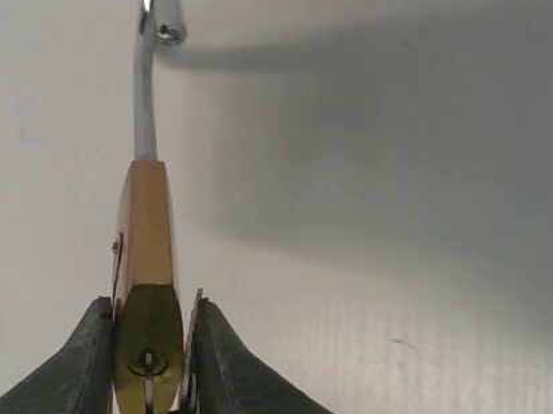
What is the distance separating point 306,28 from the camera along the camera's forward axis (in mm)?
171

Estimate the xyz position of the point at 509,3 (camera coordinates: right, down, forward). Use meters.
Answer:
(0.049, -0.044, 0.142)

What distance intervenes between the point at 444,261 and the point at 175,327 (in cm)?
7.6

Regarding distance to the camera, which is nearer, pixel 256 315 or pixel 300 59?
pixel 300 59

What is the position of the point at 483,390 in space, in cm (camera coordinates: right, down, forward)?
(5.2, 4.7, 15.7)

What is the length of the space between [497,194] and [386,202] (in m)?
0.027

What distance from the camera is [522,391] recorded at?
0.496ft

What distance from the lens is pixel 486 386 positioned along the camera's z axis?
0.156m

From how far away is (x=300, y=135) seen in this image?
0.178 meters

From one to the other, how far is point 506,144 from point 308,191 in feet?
0.180

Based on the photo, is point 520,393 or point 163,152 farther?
point 163,152

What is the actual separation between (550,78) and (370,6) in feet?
0.154

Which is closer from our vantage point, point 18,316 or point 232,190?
point 232,190

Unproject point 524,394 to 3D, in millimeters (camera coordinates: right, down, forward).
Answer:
(59, 46, 151)

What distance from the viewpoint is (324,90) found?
171 millimetres

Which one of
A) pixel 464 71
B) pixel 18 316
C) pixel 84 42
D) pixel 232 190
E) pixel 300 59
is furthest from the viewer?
pixel 18 316

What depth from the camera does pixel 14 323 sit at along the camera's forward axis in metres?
0.311

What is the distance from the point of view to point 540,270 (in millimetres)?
145

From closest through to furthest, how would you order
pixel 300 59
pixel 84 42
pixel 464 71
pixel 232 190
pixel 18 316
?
1. pixel 464 71
2. pixel 300 59
3. pixel 232 190
4. pixel 84 42
5. pixel 18 316

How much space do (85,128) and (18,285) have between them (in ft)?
0.376

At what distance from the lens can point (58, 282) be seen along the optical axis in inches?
10.78

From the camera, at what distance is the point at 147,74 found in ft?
0.667

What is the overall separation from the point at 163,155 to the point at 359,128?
0.079 meters
